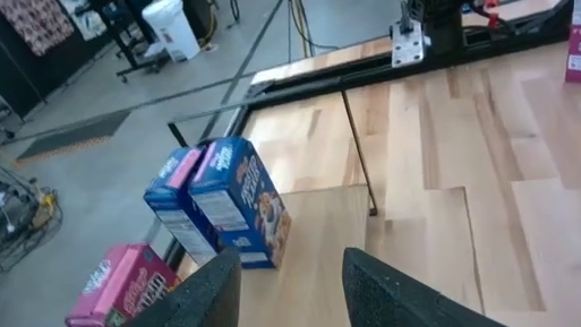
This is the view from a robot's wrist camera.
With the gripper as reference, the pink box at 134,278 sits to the left.
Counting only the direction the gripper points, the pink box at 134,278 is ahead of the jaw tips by 145 mm.
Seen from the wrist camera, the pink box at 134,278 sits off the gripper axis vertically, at 97 mm down.
